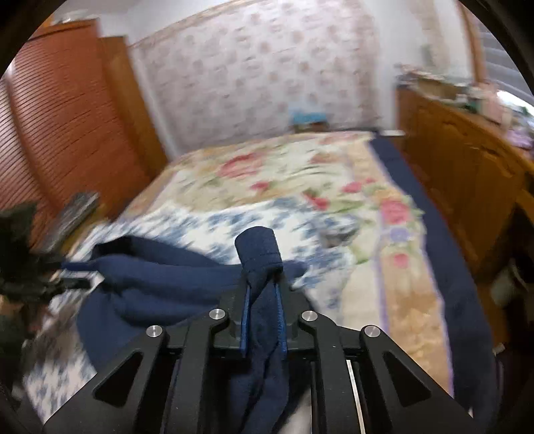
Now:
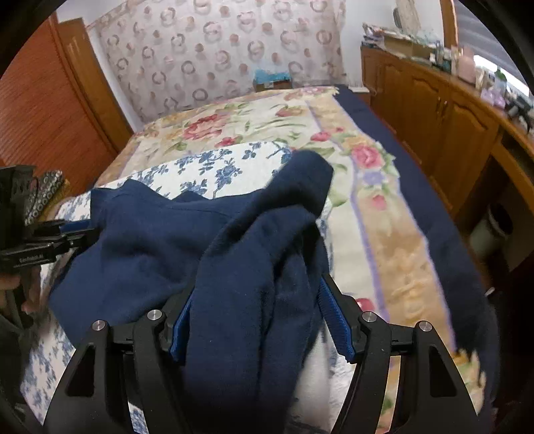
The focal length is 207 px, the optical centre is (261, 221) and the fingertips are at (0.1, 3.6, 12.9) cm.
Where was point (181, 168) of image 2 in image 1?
[213, 225]
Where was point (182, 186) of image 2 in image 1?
[213, 246]
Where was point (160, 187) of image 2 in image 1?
[192, 241]
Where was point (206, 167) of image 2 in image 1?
[233, 232]
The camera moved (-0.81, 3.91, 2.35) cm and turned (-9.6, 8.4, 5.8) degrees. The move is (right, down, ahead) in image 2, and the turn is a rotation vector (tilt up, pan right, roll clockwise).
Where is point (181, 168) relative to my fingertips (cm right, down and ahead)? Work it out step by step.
Same point in image 1: (213, 225)
Lens distortion: too large to triangulate
Depth by eye ~ 25.0 cm
Right of the camera ~ -10.5 cm
Down from the camera ~ -7.1 cm
Offset = (right, down, depth) - fingertips = (-10.5, -7.1, 25.0) - (0.1, 3.6, 12.9) = (-10.6, -10.7, 12.1) cm
Would the fingertips close on that exact spot? no
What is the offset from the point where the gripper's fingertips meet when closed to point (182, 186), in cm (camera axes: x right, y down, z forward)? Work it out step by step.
Same point in image 1: (213, 246)
Lens distortion: too large to triangulate
Depth by eye ~ 22.4 cm
Right of the camera ~ -9.1 cm
Down from the camera ~ -4.1 cm
Offset = (right, down, depth) - fingertips = (-9.1, -4.1, 22.4) - (0.1, 3.6, 12.9) = (-9.2, -7.7, 9.5) cm
Would the fingertips close on that exact spot? no
